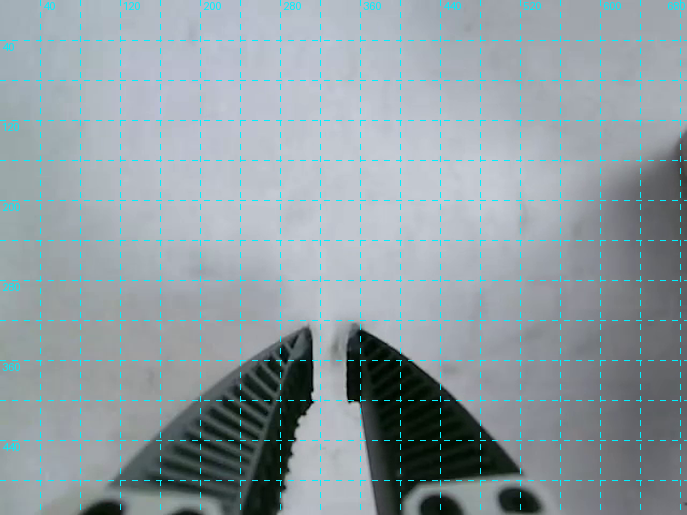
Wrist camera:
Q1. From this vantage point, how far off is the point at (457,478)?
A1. About 8 cm

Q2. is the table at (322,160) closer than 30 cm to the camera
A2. Yes

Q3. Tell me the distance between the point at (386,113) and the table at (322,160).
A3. About 3 cm

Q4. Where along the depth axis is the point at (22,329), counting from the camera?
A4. About 16 cm

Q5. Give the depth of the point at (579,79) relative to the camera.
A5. About 17 cm

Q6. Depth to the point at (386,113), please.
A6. About 17 cm

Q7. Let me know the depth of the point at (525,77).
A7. About 17 cm

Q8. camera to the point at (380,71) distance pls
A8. About 17 cm

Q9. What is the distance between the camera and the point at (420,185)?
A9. About 17 cm

